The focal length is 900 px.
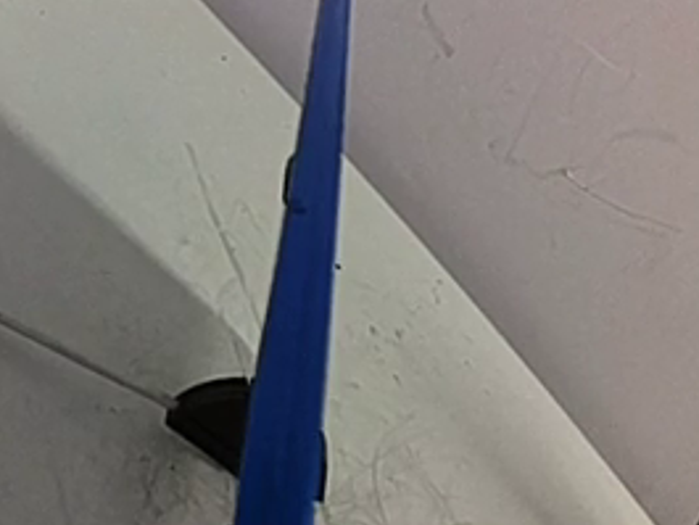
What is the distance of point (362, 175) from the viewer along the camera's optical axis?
27.47 inches

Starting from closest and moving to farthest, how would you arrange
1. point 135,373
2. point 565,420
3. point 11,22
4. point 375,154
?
1. point 135,373
2. point 11,22
3. point 565,420
4. point 375,154

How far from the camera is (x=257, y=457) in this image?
0.070 metres

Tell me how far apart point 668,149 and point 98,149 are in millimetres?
399

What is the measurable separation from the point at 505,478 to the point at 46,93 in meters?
0.339

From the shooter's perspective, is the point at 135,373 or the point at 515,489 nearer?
the point at 135,373

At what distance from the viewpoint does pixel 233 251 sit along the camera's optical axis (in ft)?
1.545

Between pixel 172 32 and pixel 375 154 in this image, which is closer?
pixel 172 32

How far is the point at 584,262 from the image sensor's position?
2.150 ft

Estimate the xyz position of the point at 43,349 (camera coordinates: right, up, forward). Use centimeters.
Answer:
(-11.6, -3.3, 32.7)

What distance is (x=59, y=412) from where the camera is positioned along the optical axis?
12.28 inches

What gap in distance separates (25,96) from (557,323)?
0.424 m

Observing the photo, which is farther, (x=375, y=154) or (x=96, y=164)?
(x=375, y=154)

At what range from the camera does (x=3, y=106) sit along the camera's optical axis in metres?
0.410

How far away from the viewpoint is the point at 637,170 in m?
0.630

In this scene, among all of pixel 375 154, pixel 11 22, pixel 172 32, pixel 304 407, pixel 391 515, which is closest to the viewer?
pixel 304 407

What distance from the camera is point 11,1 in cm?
48.1

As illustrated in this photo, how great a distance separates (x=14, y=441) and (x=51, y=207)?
13.3 cm

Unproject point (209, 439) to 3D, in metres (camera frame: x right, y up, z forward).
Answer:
(-0.056, -0.071, 0.354)

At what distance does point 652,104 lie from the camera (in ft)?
2.021

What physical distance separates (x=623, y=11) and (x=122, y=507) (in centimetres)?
49.2

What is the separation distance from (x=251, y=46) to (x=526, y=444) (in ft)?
1.239

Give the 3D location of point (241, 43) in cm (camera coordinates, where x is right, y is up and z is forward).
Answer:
(-8.2, 17.0, 67.8)
